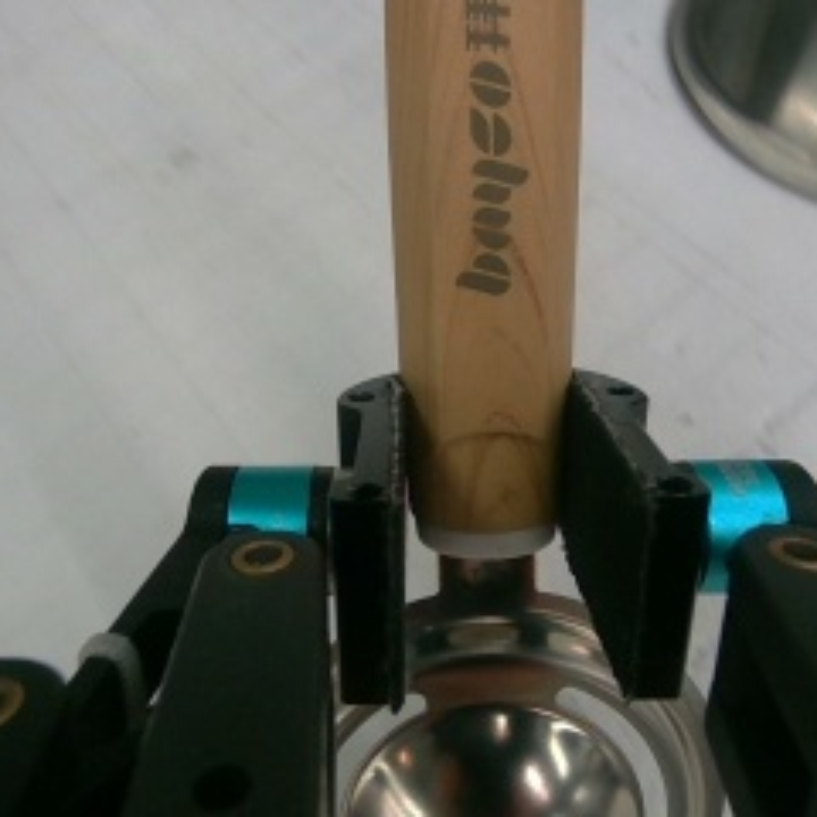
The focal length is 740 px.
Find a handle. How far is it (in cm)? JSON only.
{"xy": [485, 56], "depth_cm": 8.7}
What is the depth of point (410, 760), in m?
0.095
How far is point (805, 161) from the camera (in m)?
0.195
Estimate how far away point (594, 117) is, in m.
0.218
